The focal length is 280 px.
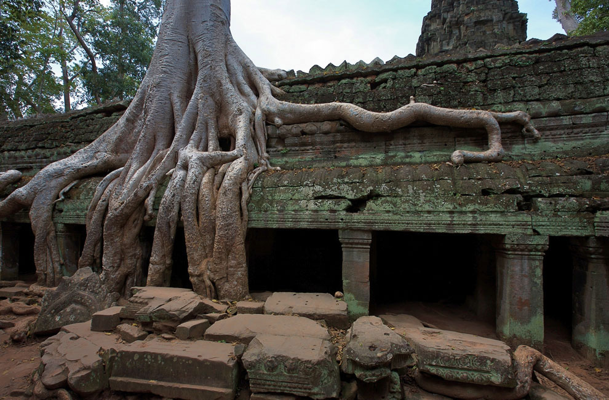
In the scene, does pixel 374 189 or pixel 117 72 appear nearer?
pixel 374 189

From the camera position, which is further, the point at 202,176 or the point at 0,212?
the point at 0,212

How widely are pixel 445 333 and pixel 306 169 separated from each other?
280 centimetres

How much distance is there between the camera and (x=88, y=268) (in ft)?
13.9

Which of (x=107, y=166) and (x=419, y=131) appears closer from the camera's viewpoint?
(x=419, y=131)

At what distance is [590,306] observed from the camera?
320cm

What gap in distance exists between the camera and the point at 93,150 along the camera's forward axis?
5613mm

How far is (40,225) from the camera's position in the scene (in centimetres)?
489

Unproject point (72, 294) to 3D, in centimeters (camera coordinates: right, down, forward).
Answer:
(-314, 128, 385)

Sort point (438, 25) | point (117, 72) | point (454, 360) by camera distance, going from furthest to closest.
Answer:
point (117, 72) → point (438, 25) → point (454, 360)

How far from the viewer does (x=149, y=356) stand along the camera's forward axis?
8.38 feet

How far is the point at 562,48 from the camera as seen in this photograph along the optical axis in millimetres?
4434

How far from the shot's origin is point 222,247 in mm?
3844

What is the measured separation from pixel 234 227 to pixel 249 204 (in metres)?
0.41

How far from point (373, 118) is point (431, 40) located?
9.84m

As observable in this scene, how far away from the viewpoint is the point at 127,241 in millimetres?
4398

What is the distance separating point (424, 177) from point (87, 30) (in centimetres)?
1709

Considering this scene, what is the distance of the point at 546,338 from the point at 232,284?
4121 millimetres

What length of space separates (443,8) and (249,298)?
1333cm

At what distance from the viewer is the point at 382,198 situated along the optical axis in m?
3.66

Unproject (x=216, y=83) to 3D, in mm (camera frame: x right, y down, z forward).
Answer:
(-1672, -2214, 5375)

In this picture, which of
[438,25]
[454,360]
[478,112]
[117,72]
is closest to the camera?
[454,360]

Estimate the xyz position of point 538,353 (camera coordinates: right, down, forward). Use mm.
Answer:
(2226, 1463, 2699)
